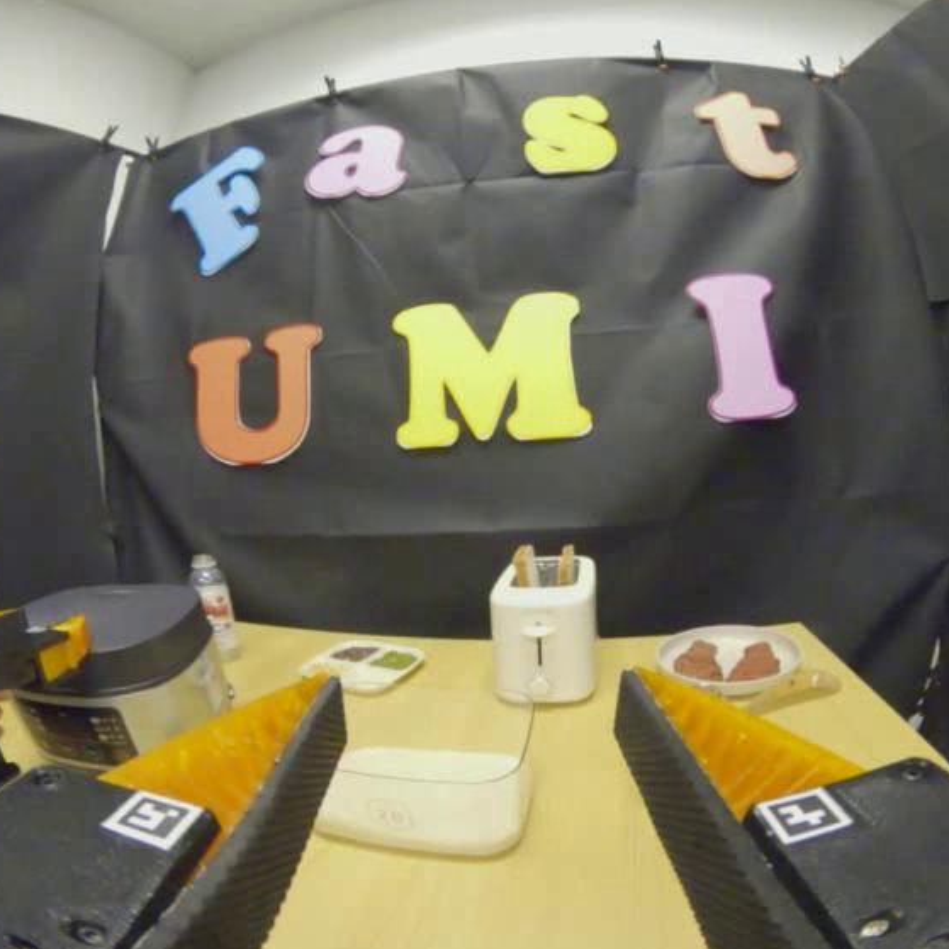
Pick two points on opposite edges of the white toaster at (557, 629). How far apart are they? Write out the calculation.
Real size ≈ 12.8 cm
Edge pixels: (491, 629), (596, 629)
Apparent size = 596 - 491 = 105 px
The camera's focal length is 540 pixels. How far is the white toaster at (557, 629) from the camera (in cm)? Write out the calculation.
Distance = focal length * real size / apparent size = 540 * 12.8 / 105 = 65.8 cm
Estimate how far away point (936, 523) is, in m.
0.77
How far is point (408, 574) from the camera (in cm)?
98.8
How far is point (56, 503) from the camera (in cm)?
93.3
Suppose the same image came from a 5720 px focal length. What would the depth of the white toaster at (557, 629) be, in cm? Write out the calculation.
Distance = focal length * real size / apparent size = 5720 * 12.8 / 105 = 697.3 cm
